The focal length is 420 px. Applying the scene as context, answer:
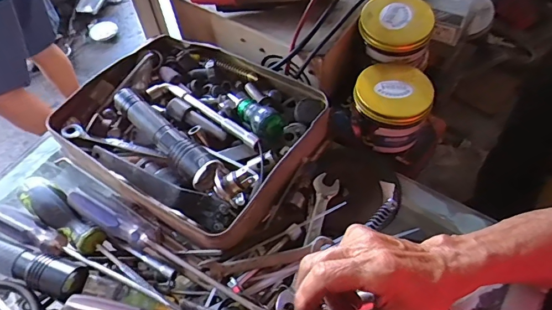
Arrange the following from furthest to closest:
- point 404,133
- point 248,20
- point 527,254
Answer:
1. point 248,20
2. point 404,133
3. point 527,254

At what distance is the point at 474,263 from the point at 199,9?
0.415 meters

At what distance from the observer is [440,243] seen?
13.08 inches

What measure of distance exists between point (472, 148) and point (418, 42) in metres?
0.227

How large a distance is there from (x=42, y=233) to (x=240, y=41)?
0.301 m

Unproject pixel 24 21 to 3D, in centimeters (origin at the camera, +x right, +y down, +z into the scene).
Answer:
(-71.2, -37.6, 119.2)

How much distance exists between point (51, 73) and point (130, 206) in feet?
4.062

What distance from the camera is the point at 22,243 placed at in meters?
0.402

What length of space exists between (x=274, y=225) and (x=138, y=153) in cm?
15.9

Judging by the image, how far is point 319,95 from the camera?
0.445 metres

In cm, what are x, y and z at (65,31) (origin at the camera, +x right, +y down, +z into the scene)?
(-99.5, -58.2, 199.1)

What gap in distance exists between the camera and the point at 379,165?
46.0 cm

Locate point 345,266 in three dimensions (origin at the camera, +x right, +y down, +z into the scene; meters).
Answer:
(0.046, 0.074, 0.277)

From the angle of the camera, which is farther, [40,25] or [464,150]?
[40,25]

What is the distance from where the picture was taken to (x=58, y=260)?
383mm

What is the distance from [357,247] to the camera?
0.292 meters

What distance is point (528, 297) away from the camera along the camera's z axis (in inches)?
14.71

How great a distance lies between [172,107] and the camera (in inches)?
17.88

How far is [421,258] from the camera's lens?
0.304 metres

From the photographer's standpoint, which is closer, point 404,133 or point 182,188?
point 182,188

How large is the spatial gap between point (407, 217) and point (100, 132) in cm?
33.5

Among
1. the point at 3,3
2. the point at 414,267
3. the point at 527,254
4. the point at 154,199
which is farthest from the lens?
the point at 3,3

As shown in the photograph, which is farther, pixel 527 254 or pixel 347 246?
pixel 527 254
